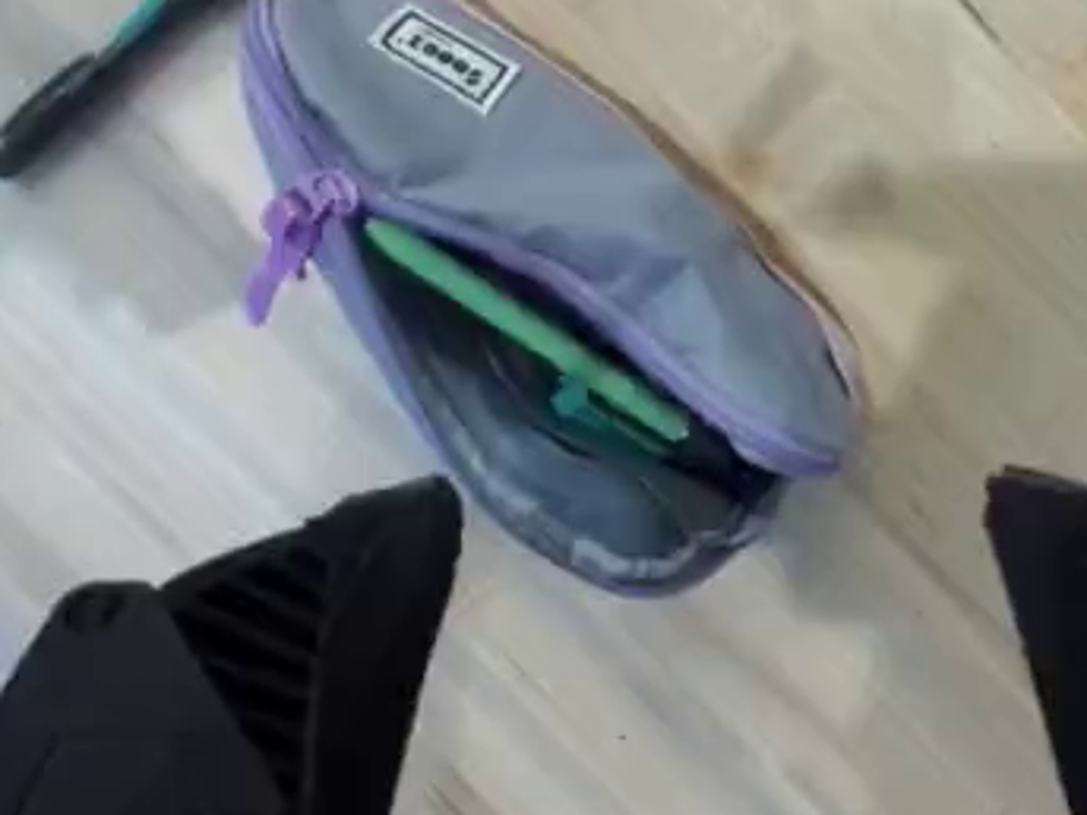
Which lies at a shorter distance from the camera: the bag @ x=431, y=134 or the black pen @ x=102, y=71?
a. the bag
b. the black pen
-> a. the bag
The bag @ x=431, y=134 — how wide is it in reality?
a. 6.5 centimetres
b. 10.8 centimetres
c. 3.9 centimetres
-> b. 10.8 centimetres
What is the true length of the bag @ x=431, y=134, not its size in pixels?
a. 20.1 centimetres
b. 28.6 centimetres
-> a. 20.1 centimetres
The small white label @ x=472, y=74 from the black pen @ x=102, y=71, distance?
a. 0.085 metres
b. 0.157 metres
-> b. 0.157 metres
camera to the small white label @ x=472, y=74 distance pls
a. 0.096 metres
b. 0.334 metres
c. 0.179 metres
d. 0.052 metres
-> b. 0.334 metres
